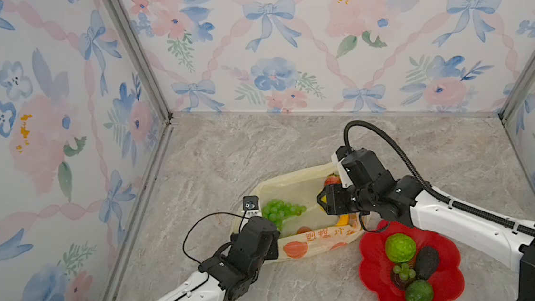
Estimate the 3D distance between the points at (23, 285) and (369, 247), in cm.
72.3
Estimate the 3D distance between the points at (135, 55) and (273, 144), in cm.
48.1
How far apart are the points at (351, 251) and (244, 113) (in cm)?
61.2
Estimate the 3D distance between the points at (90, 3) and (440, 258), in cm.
107.2
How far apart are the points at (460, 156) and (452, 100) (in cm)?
22.2
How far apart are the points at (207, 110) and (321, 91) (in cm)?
40.9
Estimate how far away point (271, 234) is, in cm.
67.0
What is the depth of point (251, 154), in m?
1.121
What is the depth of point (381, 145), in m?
1.157
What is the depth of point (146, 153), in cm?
115.9
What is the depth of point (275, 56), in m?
1.090
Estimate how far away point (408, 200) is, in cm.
59.6
